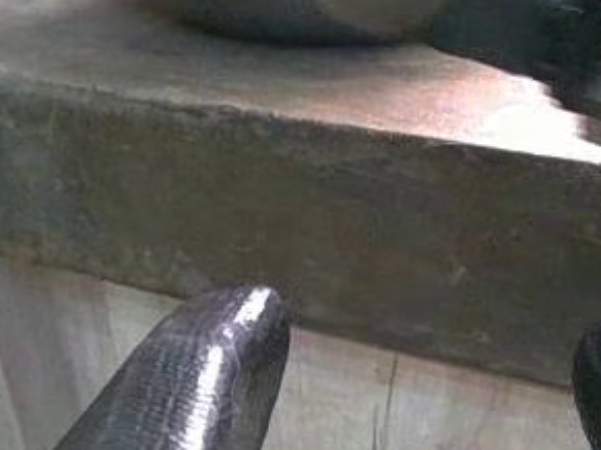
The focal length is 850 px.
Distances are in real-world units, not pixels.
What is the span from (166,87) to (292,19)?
0.056m

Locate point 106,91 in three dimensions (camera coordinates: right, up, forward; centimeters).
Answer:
(-6.2, 4.3, 27.9)

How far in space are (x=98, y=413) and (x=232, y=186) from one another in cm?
20.2

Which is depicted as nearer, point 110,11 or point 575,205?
point 575,205

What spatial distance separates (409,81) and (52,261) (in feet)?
0.502

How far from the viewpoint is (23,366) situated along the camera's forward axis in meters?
0.369

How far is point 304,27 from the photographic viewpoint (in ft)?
1.010

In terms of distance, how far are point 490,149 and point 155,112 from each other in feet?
0.355

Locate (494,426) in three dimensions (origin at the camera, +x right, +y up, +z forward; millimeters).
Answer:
(69, -72, 295)

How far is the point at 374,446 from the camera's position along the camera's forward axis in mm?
327

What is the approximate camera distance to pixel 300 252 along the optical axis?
271 mm

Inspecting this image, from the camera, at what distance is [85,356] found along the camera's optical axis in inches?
14.29

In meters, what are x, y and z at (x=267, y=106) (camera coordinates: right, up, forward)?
(-0.010, 0.036, 0.257)

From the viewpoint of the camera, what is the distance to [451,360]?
0.874ft

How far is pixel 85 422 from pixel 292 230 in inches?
7.84

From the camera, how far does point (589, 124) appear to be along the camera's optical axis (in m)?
0.157

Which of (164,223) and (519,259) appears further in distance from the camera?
(164,223)

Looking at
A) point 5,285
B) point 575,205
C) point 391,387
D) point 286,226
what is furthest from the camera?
point 5,285

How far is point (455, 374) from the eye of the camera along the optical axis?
0.289 meters

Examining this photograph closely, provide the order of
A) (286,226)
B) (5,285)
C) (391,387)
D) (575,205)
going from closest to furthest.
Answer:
(575,205), (286,226), (391,387), (5,285)

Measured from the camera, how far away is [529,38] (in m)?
0.155

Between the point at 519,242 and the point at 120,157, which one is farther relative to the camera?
the point at 120,157

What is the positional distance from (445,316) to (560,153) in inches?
2.61
